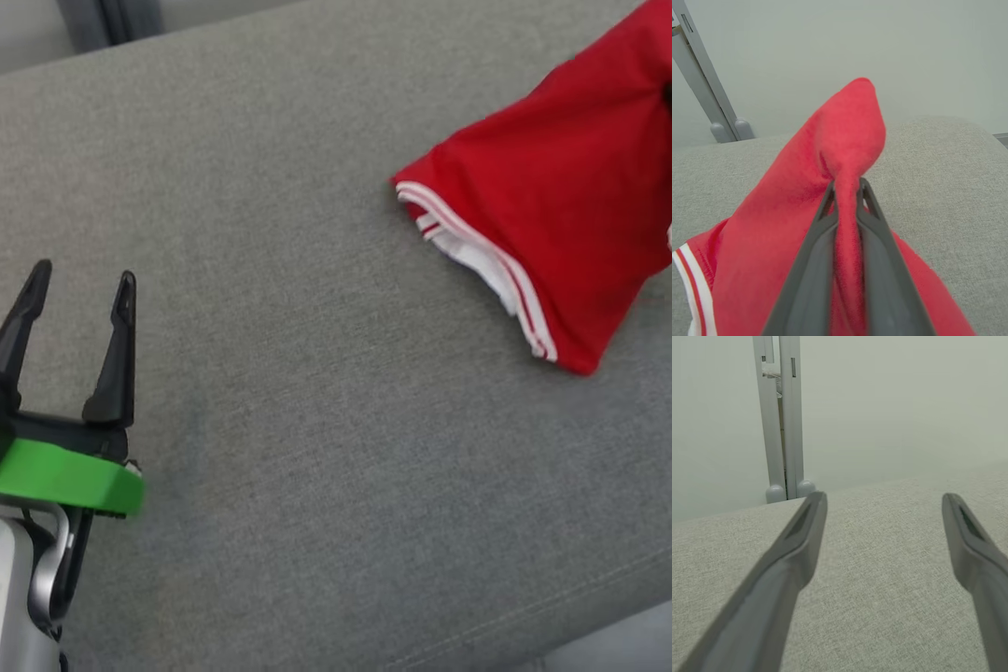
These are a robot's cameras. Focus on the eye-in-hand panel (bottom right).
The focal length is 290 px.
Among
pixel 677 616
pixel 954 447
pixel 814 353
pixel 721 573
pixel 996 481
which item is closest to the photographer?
pixel 677 616

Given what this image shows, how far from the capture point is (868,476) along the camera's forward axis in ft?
2.422

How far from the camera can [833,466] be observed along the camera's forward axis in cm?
68.7

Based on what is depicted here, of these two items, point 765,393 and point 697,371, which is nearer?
point 697,371

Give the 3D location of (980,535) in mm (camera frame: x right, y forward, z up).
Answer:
(42, 82, -10)

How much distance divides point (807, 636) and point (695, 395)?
1.566ft

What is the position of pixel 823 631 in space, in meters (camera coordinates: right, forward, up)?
(-0.010, 0.201, -0.086)

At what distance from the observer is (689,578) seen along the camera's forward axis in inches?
9.69

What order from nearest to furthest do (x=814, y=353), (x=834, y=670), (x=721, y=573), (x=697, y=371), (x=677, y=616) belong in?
(x=834, y=670) → (x=677, y=616) → (x=721, y=573) → (x=697, y=371) → (x=814, y=353)

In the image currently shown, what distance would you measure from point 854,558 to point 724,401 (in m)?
0.423

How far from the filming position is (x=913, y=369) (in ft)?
2.076

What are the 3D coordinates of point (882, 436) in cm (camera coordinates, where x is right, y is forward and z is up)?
(10.5, 69.3, 16.6)

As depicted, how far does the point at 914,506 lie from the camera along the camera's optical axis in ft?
1.147

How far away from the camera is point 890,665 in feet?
0.590

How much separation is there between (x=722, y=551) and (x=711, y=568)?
0.023 meters

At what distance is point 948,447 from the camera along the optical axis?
2.601ft

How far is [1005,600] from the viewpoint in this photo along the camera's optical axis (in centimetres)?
6.3

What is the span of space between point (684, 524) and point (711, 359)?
0.319 meters

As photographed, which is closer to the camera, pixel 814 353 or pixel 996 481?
pixel 996 481

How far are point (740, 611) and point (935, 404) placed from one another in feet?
2.444

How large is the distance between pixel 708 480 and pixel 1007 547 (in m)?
0.542

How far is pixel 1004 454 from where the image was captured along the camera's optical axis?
35.29 inches
